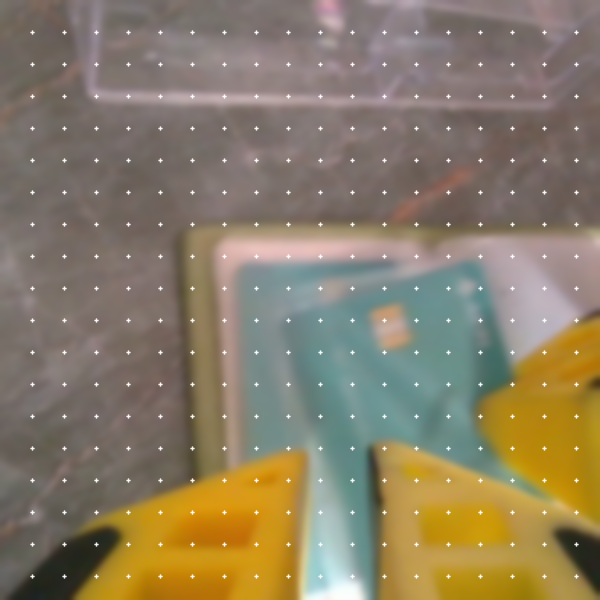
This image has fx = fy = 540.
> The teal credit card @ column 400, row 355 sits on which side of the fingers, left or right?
Right
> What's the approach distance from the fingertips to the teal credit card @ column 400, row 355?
Approximately 2.2 inches
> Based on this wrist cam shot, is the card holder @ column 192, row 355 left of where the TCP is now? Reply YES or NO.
YES
